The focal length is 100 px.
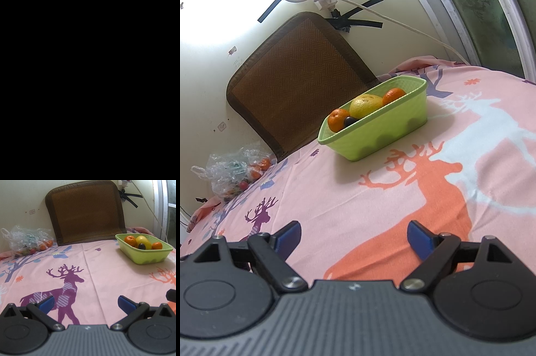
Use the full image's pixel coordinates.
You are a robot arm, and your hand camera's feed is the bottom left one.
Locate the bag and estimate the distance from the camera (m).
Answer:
(27, 242), 0.397 m

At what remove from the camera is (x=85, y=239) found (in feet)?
1.54

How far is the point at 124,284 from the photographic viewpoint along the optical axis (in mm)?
206

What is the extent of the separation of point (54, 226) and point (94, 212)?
212 millimetres

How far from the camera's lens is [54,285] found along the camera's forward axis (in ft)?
0.72

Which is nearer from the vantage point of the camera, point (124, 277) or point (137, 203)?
point (124, 277)

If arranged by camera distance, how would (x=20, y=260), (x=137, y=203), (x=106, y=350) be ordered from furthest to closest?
(x=137, y=203)
(x=20, y=260)
(x=106, y=350)

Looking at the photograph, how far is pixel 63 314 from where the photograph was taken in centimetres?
15.7

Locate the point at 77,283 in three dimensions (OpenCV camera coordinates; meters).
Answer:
(-0.023, 0.035, 0.219)

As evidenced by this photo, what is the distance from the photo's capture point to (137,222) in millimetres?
518

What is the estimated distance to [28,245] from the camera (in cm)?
40.1

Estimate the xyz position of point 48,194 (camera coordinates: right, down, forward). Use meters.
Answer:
(-0.194, -0.366, 0.370)

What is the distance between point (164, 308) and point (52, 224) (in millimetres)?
537

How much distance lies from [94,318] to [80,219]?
1.480 feet

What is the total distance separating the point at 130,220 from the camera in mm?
508

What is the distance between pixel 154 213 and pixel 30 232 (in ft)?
2.49

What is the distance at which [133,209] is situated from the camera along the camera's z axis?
47.4 centimetres

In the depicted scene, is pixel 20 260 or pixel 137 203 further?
pixel 137 203
